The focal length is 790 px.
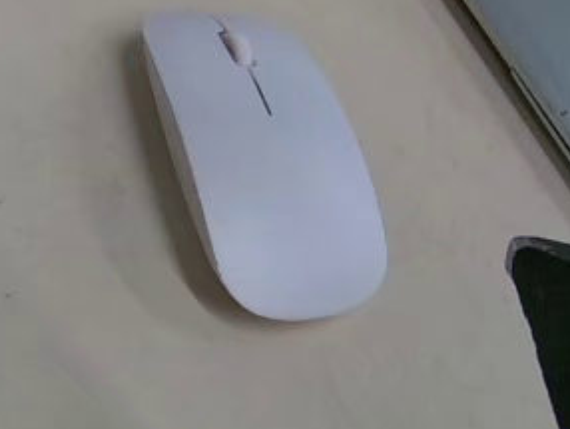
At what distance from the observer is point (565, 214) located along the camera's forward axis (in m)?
0.260

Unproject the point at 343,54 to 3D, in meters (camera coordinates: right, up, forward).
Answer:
(0.019, 0.053, 0.267)

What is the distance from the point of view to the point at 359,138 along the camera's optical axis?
0.830 ft

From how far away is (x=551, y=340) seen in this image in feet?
0.318

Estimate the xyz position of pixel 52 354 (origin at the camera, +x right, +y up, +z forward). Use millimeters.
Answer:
(-50, -31, 167)

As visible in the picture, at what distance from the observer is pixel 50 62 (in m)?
0.217

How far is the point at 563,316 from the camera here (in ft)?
0.311

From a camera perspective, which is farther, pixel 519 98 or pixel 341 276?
pixel 519 98

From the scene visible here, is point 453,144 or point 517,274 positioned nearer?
point 517,274

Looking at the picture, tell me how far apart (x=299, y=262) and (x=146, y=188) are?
0.044 m

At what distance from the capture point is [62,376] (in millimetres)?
165

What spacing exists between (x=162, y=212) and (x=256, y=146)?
0.120 ft

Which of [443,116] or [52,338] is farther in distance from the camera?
[443,116]

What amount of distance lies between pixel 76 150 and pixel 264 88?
2.44 inches

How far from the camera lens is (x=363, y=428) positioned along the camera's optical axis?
0.612ft

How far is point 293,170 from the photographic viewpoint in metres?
0.221

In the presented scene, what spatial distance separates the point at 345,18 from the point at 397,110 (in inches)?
1.70
